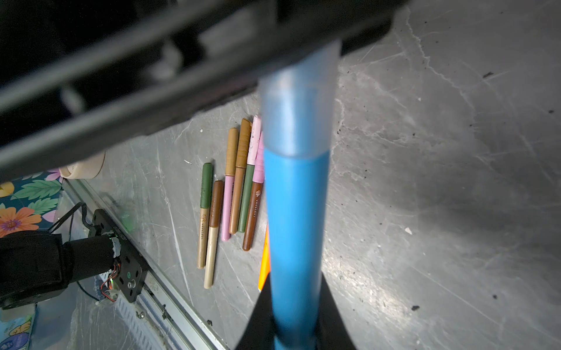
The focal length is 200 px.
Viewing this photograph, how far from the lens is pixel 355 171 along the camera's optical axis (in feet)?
0.64

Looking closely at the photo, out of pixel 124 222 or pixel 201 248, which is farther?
pixel 124 222

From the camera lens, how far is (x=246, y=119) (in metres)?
0.24

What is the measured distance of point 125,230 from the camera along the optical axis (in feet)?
1.23

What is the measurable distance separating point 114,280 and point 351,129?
47.6cm

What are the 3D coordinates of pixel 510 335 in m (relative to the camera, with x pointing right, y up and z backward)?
(0.156, -0.114, -0.141)

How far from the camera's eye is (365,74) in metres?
0.20

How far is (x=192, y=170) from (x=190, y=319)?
0.20m

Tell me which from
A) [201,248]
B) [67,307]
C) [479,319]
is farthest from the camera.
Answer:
[67,307]

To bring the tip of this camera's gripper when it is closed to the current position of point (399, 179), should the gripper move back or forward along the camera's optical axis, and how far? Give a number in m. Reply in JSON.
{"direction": "forward", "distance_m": 0.083}

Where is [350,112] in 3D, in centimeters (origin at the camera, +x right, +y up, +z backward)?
(5.7, 5.3, -19.9)

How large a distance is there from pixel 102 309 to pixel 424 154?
1.949 feet

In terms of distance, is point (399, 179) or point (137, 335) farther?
point (137, 335)

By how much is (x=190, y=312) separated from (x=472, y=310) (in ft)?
1.08

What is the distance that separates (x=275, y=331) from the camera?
61 mm

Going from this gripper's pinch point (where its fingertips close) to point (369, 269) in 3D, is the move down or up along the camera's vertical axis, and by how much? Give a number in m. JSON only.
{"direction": "down", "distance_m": 0.038}

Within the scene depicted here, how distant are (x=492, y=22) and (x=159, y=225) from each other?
46.2 centimetres

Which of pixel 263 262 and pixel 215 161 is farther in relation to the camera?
pixel 215 161

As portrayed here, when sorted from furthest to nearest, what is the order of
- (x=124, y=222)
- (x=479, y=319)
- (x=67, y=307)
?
1. (x=67, y=307)
2. (x=124, y=222)
3. (x=479, y=319)

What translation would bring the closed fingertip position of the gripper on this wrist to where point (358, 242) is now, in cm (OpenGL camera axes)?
(6.3, -1.6, -9.5)

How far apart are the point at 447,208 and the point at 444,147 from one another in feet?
0.16

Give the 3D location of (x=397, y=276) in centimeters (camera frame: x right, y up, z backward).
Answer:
(9.1, -8.9, -17.4)

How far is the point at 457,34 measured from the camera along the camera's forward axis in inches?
6.46

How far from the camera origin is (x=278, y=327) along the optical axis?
0.06 metres

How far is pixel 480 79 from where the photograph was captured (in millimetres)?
156

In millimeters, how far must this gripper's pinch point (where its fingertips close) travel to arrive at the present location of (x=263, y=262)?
140

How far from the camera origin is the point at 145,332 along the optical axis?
0.32 meters
